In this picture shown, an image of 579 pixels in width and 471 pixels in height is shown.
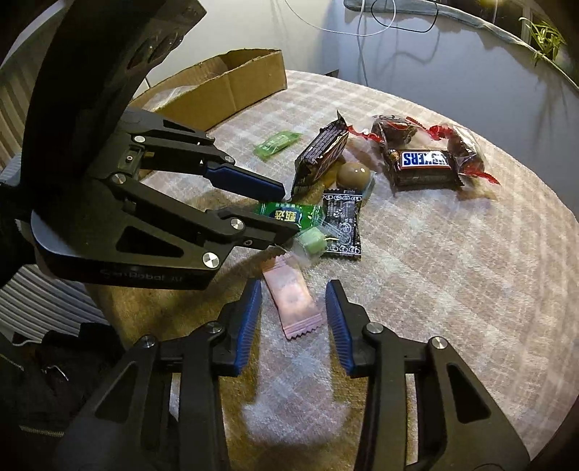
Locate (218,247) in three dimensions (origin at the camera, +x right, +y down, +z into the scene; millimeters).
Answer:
(-32, 8, 96)

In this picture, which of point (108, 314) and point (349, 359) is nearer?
point (349, 359)

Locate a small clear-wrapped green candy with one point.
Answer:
[311,243]

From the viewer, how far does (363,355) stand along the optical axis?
6.5 cm

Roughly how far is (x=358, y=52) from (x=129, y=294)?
0.849 m

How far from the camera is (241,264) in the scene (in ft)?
0.475

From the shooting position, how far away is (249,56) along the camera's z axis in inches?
11.74

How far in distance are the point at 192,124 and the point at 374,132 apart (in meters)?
0.202

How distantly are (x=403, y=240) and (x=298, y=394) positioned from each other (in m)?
0.119

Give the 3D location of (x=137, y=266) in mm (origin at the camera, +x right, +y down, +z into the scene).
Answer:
(-54, 13, 64)

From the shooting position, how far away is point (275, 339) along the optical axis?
11.6cm

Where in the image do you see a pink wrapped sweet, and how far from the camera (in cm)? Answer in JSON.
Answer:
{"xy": [293, 301], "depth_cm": 12.2}

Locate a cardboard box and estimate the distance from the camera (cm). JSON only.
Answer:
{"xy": [232, 83], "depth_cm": 22.8}

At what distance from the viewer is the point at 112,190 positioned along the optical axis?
0.245 ft

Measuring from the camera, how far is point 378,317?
0.378 ft

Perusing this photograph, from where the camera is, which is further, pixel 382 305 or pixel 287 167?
pixel 287 167

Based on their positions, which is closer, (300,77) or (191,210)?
(191,210)

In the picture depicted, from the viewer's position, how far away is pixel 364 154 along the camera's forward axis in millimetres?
192

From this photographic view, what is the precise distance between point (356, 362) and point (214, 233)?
0.254 feet

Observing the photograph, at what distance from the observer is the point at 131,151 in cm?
9.0
